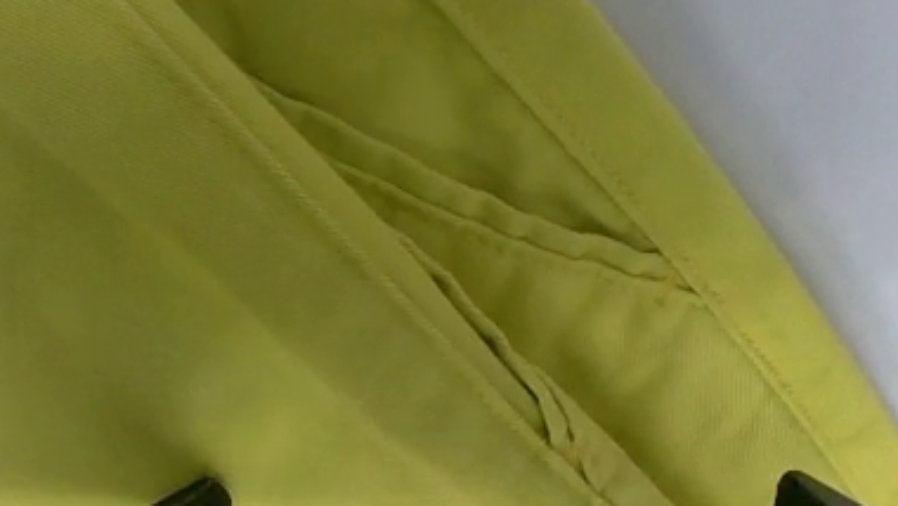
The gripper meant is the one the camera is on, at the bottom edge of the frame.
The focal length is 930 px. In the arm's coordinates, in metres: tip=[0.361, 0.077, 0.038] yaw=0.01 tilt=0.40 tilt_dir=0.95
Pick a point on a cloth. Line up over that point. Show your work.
Cloth: pixel (187, 140)
Going straight down, the gripper lands at: (480, 456)
Error right in the picture ≈ -0.037 m
Error up in the picture ≈ 0.056 m
Picture right, in the arm's axes = (cos(yaw), sin(yaw)) = (cos(0.01), sin(0.01)) = (1.000, 0.010)
Picture up, in the arm's axes = (-sin(yaw), cos(yaw)) = (-0.010, 1.000)
Move = error right · picture right + error up · picture up = -0.037 · (1.000, 0.010) + 0.056 · (-0.010, 1.000) = (-0.038, 0.056) m
Target = tip + move = (0.361, 0.077) + (-0.038, 0.056) = (0.323, 0.133) m
Distance to move = √((-0.038)² + 0.056²) = 0.068 m
Already lined up (within 0.02 m)? 0.068 ≥ 0.02, so no
